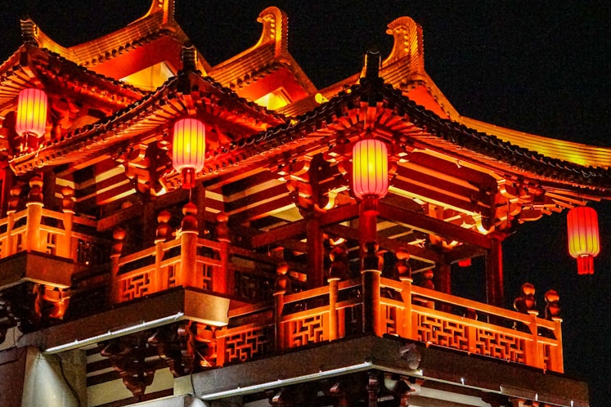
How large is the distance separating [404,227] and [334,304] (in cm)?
391

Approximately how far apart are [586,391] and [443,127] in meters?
3.57

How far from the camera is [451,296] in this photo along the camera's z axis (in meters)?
12.0

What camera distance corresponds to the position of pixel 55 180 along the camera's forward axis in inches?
571

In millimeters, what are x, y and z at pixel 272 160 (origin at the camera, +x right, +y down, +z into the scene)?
(-355, -466, 12648)

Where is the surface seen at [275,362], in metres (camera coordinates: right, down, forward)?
(-0.30, 1.59, 11.68)

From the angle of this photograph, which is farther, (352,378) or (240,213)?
(240,213)

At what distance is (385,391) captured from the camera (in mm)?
11268

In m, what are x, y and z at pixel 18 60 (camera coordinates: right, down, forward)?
(-3.41, -1.70, 13.93)

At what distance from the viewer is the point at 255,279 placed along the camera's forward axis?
44.0 feet

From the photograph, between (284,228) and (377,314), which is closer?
(377,314)

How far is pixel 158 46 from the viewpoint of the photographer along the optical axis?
52.8 ft

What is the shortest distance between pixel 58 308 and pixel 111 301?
107 centimetres

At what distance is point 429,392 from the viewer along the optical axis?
12.1 meters

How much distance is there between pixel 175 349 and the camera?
1238 cm

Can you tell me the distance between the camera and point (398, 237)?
15.4 meters

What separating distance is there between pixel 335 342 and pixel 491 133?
13.6ft

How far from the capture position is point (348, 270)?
40.6ft

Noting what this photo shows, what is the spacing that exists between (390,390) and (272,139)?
2.90 metres

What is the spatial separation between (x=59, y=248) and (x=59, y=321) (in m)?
0.86
